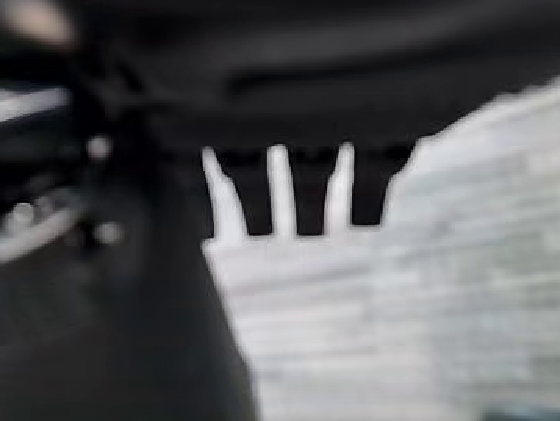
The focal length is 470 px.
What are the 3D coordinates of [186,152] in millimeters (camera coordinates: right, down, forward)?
(-16, -10, 82)

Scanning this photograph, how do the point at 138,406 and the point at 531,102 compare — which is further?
the point at 531,102

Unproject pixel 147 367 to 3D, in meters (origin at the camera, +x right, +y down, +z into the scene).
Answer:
(-0.022, 0.026, 0.080)

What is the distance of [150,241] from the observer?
7.8 cm

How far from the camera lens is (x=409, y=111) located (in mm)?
66

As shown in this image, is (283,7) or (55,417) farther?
(55,417)

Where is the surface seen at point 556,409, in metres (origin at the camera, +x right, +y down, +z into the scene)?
(0.301, 0.217, 0.493)

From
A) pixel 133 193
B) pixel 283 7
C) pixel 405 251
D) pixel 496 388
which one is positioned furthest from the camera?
pixel 405 251

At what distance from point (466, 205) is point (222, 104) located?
60.4 cm

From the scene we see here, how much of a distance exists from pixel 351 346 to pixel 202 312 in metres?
0.603

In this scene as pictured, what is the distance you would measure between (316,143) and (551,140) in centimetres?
60.5

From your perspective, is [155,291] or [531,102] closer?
[155,291]

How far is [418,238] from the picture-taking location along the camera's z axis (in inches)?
25.19

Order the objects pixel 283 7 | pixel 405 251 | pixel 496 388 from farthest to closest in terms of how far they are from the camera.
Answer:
pixel 405 251 → pixel 496 388 → pixel 283 7

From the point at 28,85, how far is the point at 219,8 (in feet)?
0.095

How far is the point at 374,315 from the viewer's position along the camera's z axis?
0.645 metres

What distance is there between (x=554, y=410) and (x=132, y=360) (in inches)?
22.02

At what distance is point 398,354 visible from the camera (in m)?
0.612

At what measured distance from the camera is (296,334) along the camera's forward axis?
710 mm

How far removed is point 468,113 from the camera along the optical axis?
0.067 metres

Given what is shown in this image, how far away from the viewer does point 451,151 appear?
0.646 meters

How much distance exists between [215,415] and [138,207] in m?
0.043

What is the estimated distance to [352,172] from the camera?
0.111 metres
